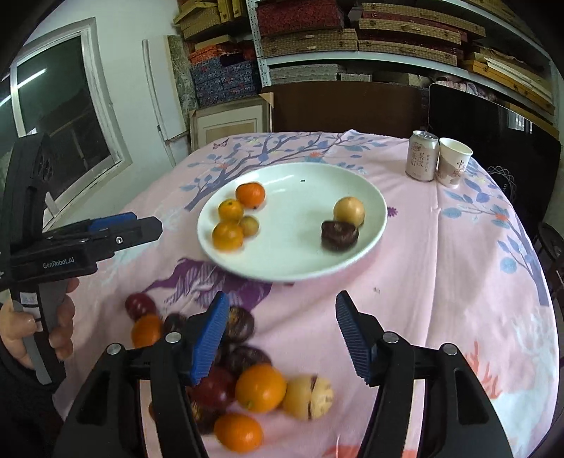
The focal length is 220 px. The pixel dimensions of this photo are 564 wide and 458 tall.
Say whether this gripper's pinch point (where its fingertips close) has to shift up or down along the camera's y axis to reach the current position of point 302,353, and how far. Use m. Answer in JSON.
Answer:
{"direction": "down", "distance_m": 0.065}

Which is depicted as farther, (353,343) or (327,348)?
(327,348)

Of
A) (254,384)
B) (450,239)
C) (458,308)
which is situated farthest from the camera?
(450,239)

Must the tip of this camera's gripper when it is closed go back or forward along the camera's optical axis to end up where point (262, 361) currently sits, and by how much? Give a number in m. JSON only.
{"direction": "forward", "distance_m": 0.028}

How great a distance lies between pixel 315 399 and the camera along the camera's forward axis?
0.398 ft

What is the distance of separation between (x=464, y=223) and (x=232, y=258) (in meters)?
0.340

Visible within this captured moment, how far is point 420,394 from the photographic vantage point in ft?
0.396

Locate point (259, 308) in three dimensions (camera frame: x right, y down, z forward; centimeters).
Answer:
(-2.5, 7.0, 21.5)

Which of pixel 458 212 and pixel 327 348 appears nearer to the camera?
pixel 327 348

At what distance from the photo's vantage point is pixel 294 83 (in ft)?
3.192

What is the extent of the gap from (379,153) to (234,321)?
467 millimetres

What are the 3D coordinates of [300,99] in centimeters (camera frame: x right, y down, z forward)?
(9.2, -77.5, 101.6)

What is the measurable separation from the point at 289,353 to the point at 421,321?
0.132 meters

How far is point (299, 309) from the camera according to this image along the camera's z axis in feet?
0.685

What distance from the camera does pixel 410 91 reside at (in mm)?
744

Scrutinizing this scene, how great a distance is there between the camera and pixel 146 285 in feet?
0.844

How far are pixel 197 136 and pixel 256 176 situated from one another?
4.150ft

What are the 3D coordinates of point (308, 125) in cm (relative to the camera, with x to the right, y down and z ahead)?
(13.9, -64.1, 109.3)

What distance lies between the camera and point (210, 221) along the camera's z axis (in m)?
0.293

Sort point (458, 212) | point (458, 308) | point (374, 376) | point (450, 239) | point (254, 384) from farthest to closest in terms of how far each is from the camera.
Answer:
1. point (458, 212)
2. point (450, 239)
3. point (458, 308)
4. point (254, 384)
5. point (374, 376)

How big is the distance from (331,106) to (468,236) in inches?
40.65

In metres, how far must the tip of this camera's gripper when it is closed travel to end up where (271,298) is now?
0.097

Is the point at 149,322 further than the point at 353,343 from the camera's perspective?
Yes

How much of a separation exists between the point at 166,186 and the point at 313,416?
53.3cm

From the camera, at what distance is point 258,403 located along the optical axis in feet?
0.364

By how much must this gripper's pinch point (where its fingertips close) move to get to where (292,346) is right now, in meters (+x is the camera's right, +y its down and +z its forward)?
(0.007, 0.061, 0.053)

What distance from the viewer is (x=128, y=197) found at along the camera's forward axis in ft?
3.586
